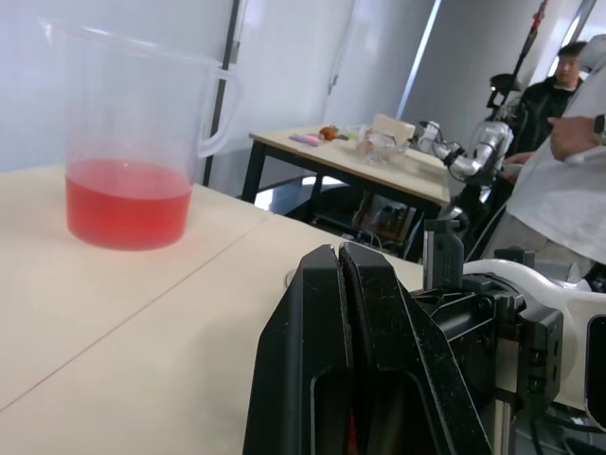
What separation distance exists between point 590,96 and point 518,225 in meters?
0.39

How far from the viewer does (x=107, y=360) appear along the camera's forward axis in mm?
341

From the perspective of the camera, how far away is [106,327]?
37.5 centimetres

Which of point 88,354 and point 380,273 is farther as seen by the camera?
point 88,354

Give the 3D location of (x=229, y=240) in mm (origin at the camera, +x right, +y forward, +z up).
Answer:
(-122, 615, -16)

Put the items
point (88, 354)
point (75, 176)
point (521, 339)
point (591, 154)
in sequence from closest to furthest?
point (521, 339)
point (88, 354)
point (75, 176)
point (591, 154)

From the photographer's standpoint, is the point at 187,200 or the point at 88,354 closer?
the point at 88,354

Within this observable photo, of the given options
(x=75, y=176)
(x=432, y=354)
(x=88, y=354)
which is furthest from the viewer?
(x=75, y=176)

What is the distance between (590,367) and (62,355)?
15.18 inches

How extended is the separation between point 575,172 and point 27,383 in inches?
46.32

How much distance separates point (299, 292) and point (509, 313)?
4.15 inches

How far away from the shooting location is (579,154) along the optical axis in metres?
0.92

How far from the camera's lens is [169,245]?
54.9cm

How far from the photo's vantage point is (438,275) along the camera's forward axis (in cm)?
17.0

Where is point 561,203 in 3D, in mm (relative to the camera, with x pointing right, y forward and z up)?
(679, 966, 73)

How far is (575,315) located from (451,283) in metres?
0.05

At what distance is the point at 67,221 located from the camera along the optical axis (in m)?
0.52

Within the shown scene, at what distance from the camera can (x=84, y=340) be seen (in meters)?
0.35

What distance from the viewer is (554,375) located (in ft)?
0.45

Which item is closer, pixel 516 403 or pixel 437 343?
pixel 437 343

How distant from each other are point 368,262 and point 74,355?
1.173 ft

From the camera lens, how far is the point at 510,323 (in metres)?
0.14

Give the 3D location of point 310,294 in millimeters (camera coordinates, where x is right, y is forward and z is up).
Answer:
(1, 70, -12)
